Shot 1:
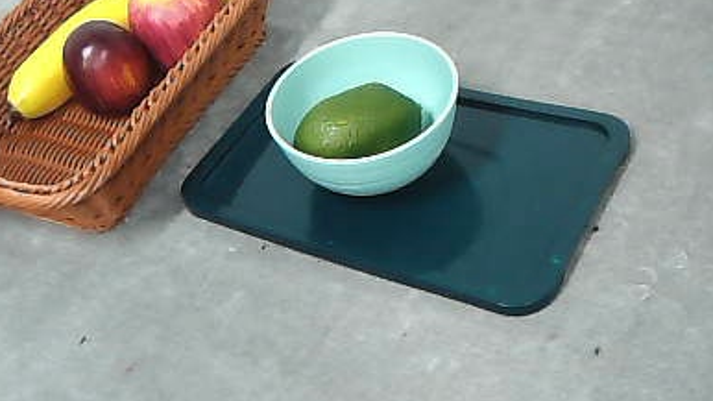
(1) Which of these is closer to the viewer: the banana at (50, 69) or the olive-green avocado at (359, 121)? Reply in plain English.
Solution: The olive-green avocado is nearer.
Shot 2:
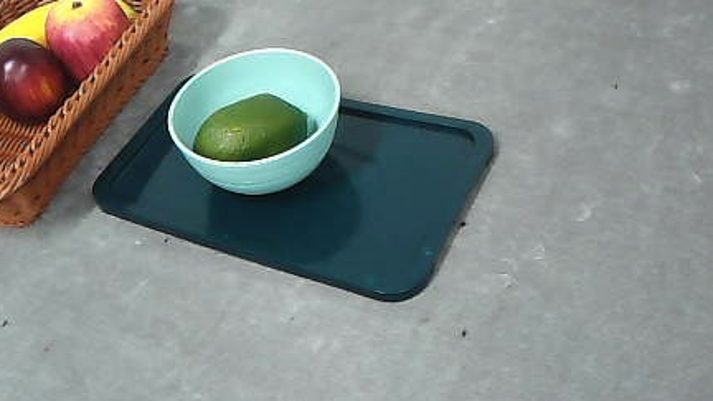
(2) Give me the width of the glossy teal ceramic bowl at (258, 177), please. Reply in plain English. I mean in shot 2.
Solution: Approximately 11.7 centimeters.
